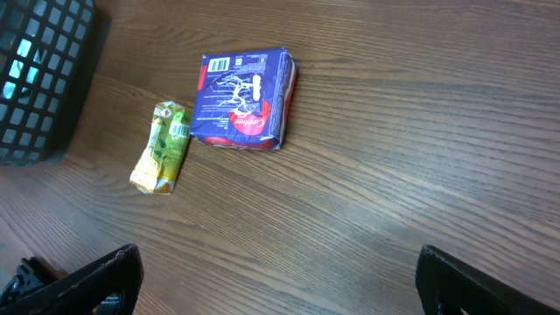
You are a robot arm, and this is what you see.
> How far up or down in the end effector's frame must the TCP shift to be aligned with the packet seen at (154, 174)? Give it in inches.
down: 4.7 in
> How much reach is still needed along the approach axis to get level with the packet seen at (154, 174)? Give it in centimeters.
about 28.3 cm
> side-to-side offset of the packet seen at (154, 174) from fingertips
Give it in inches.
left: 7.0 in
